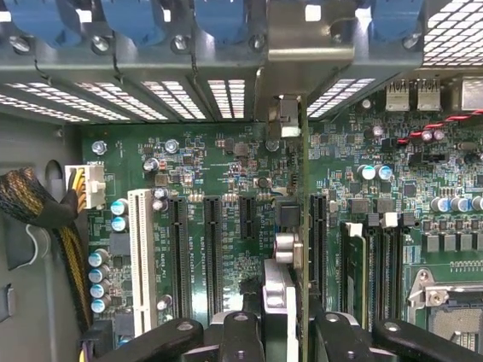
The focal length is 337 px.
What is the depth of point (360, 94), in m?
0.13
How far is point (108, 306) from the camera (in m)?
0.20
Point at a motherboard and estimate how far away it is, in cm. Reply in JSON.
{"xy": [243, 170], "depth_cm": 19.9}
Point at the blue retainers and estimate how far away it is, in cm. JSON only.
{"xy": [217, 7], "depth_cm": 7.5}
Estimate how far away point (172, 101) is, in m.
0.14
